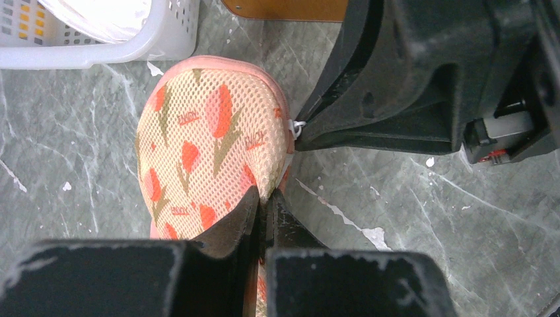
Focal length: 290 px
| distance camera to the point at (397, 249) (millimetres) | 248 |
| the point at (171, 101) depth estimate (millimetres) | 181 |
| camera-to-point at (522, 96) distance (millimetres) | 80 |
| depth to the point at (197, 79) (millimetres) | 166 |
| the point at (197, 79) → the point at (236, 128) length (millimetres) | 41 |
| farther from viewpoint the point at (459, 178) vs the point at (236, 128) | point at (459, 178) |
